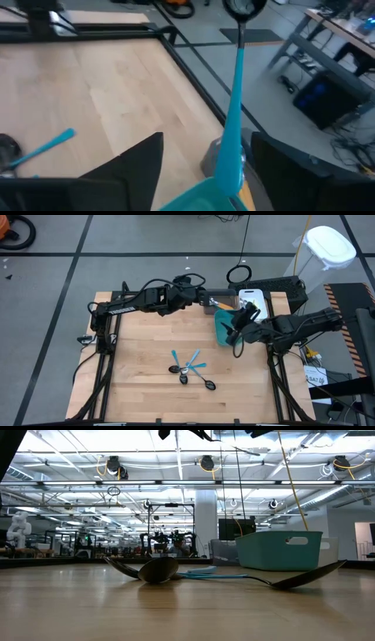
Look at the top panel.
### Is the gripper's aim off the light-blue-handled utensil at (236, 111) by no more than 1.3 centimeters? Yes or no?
No

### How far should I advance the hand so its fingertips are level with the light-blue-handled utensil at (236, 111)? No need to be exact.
4 centimeters

